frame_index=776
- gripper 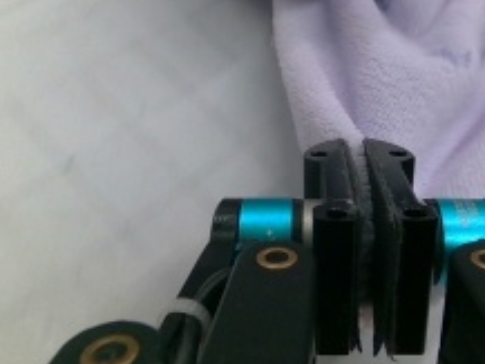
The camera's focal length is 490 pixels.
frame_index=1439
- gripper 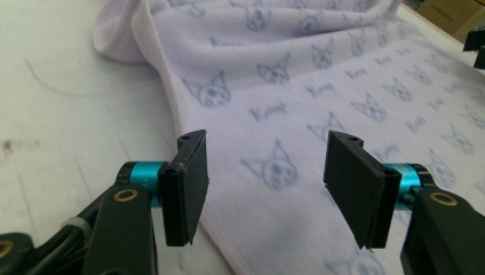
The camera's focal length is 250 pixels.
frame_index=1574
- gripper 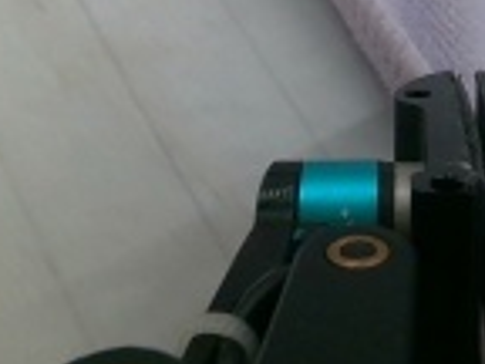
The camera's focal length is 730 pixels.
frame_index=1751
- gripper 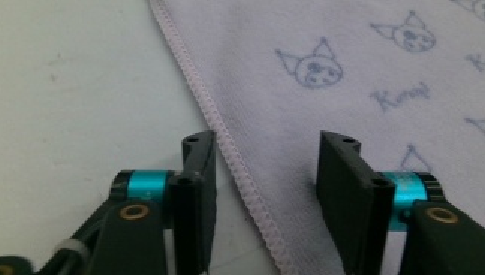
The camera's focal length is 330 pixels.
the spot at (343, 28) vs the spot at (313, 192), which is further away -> the spot at (343, 28)
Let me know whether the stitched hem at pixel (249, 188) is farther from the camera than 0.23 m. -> no
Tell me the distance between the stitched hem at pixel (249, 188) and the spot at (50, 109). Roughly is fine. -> about 0.08 m
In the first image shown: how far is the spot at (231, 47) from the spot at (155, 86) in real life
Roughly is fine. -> about 0.03 m
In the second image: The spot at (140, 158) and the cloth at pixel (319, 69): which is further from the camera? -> the cloth at pixel (319, 69)
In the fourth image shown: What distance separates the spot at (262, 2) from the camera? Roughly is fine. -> about 0.16 m
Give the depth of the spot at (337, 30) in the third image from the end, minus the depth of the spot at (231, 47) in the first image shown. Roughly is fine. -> 0.08 m
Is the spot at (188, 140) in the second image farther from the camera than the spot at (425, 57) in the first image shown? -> no
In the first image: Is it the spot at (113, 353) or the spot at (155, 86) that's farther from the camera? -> the spot at (155, 86)
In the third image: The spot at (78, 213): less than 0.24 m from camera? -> yes
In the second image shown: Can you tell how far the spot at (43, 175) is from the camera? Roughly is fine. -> about 0.10 m
